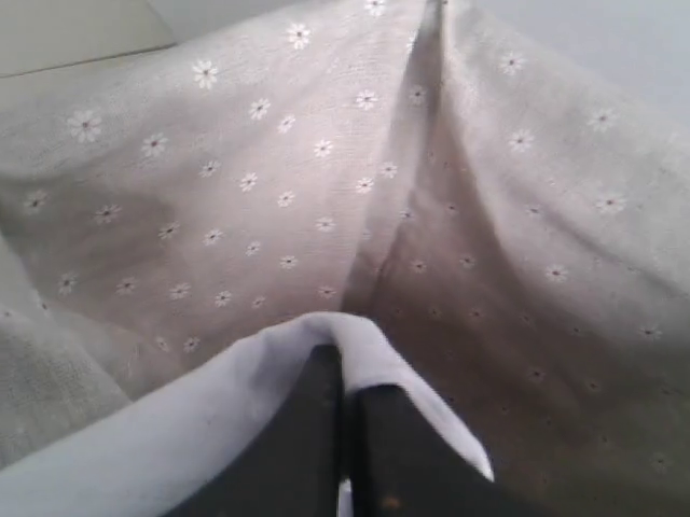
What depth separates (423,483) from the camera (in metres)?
0.068

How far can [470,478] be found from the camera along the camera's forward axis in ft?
0.226

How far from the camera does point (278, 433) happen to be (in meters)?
0.081

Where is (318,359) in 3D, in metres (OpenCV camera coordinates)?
(-0.005, 0.025, 0.107)

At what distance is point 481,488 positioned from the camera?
2.62 inches

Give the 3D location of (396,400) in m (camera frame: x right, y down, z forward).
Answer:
(0.009, 0.028, 0.091)

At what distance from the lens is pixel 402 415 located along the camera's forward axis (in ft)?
0.284

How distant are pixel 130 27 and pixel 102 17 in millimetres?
49

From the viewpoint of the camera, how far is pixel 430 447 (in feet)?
0.253

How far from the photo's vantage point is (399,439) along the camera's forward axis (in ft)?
0.259

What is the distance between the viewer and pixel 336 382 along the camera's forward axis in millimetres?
98

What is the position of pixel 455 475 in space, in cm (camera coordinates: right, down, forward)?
(1.5, 3.1, 7.0)

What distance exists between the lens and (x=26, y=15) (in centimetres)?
80.5
